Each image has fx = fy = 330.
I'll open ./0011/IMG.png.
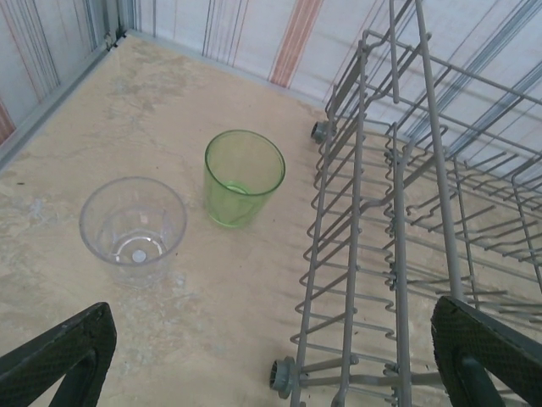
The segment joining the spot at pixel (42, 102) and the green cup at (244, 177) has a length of 31.0 centimeters.
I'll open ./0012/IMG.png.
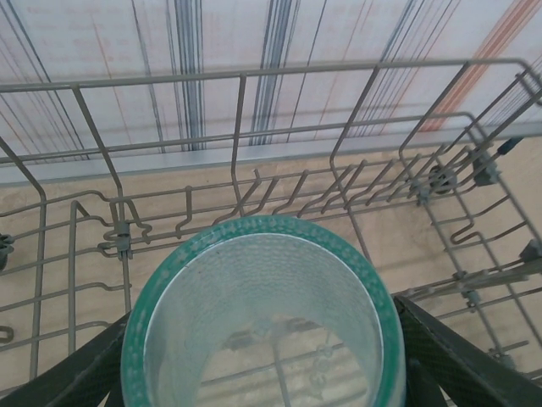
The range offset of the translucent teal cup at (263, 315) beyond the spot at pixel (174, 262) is 2.1 centimeters.
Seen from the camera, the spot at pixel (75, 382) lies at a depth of 6.0 centimeters.
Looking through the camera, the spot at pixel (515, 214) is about 42.1 centimeters away.
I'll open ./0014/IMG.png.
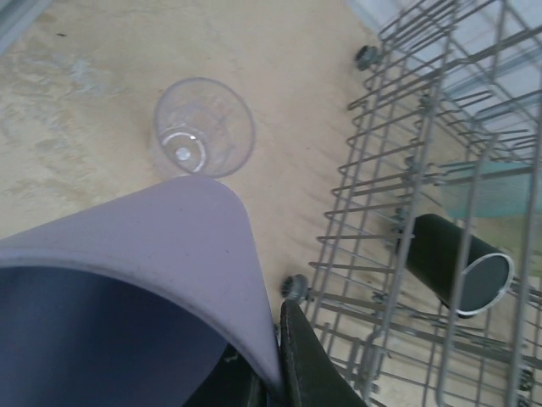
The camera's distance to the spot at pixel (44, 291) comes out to 10.9 centimeters.
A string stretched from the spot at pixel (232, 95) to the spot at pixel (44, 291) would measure 21.7 centimeters.
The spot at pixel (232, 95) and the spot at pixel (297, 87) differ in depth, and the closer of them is the spot at pixel (232, 95).
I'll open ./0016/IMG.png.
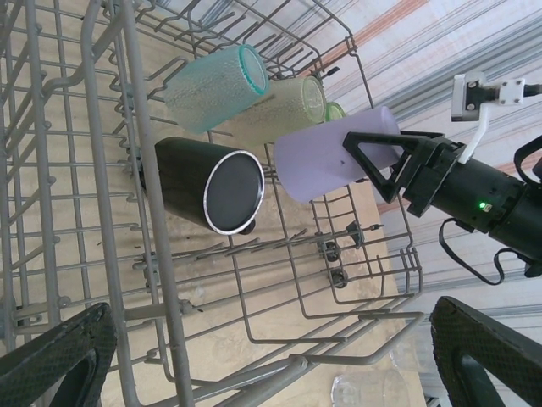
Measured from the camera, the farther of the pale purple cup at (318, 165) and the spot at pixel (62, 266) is the pale purple cup at (318, 165).
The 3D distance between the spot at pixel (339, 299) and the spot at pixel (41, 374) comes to 57.4 centimeters.
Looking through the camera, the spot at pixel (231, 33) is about 58.9 centimeters away.
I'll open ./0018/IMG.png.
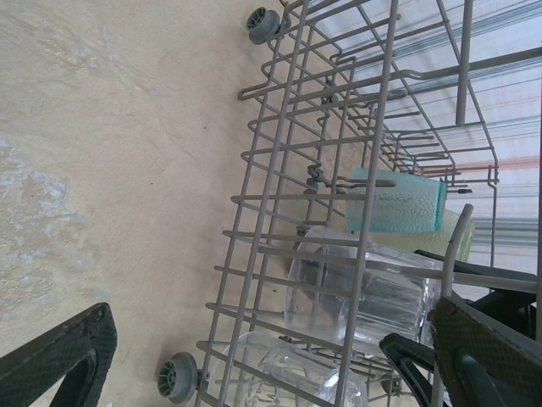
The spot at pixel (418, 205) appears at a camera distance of 34.1 centimeters.
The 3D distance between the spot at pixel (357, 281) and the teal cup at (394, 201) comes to 19.7 centimeters.
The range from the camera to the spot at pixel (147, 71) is 26.1 centimeters.
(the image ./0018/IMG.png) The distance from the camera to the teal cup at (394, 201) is 35.0 centimeters.
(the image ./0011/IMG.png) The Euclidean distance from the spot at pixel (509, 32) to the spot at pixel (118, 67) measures 55.1 centimeters.
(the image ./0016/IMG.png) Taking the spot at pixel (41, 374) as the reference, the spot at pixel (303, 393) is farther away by 39.3 centimeters.
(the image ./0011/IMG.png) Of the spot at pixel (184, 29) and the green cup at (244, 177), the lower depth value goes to the green cup at (244, 177).
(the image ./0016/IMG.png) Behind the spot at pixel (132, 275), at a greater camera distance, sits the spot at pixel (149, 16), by 12.4 centimeters.
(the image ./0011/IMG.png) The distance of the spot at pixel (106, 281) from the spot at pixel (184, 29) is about 42.5 centimeters.
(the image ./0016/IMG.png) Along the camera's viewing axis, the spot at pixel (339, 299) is 59.4 centimeters out.
